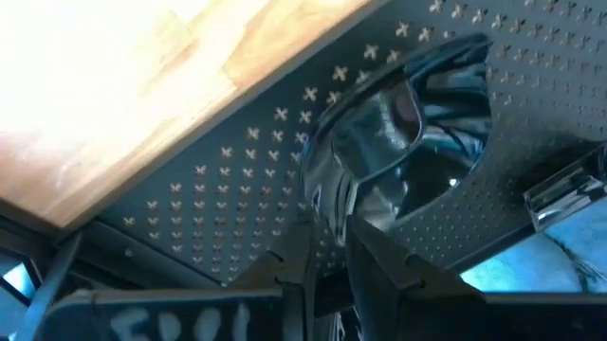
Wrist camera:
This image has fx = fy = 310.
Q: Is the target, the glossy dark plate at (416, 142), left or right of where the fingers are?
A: right
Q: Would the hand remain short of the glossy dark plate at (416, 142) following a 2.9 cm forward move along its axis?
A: yes
